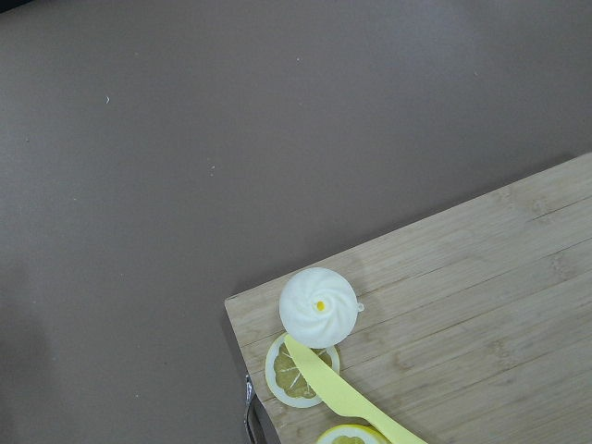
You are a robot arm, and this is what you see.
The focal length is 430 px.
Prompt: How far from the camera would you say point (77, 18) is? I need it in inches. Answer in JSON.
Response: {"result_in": 16.6}

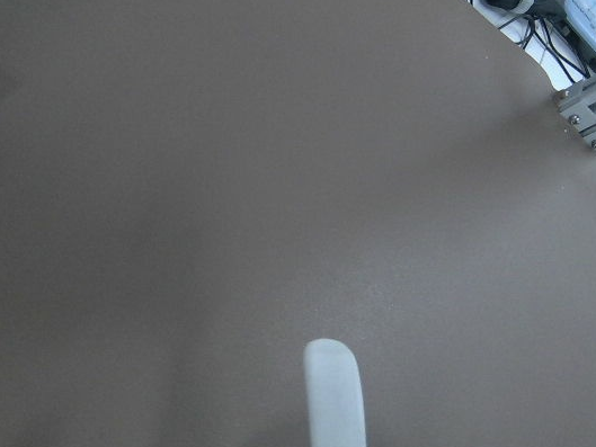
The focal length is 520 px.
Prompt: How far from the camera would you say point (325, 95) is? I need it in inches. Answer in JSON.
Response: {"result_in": 13.5}

